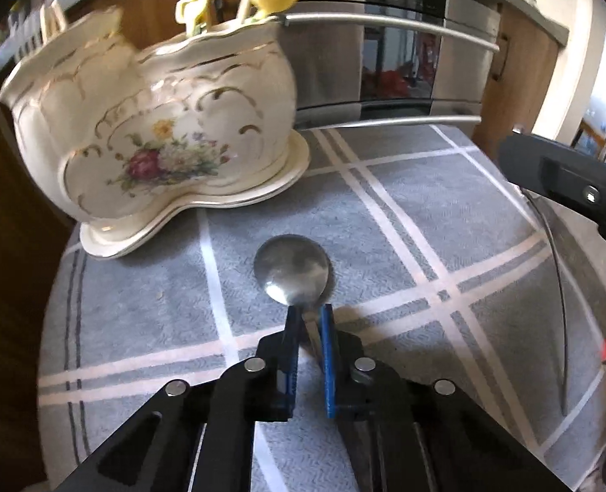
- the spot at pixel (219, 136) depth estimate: 11.2 centimetres
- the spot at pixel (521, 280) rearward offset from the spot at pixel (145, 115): 3.3 centimetres
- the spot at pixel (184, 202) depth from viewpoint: 15.1 centimetres
